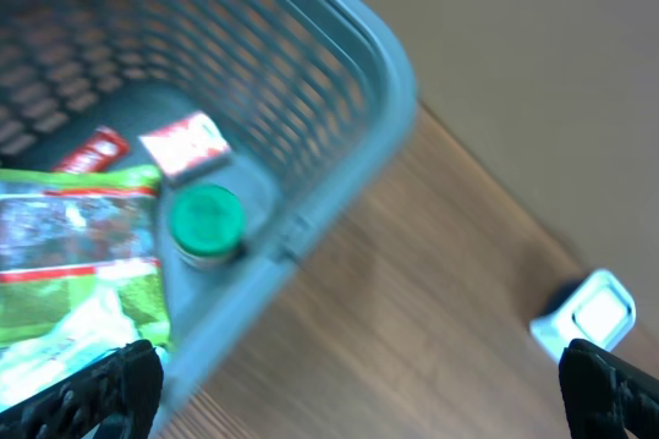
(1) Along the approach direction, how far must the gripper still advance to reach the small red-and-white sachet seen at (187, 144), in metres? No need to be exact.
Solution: Approx. 0.36 m.
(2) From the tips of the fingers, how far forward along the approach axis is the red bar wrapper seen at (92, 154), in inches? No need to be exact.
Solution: 13 in from the fingertips.
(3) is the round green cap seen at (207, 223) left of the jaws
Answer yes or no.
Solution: Yes
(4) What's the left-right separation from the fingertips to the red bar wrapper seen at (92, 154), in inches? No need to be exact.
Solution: It comes to 11 in to the left.
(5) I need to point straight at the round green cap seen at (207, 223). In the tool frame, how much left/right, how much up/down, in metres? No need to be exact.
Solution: The in-plane displacement from the gripper axis to the round green cap seen at (207, 223) amounts to 0.14 m to the left and 0.09 m down.
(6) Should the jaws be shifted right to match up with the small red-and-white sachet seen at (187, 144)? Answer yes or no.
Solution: No
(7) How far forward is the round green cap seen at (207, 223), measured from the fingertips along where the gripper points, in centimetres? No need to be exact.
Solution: I'd say 25 cm.
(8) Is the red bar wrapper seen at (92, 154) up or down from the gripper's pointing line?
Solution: In the gripper frame, the vertical direction toward the red bar wrapper seen at (92, 154) is down.
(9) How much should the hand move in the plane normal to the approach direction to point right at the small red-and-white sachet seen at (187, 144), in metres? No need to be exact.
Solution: Go 0.20 m to the left and 0.04 m down.
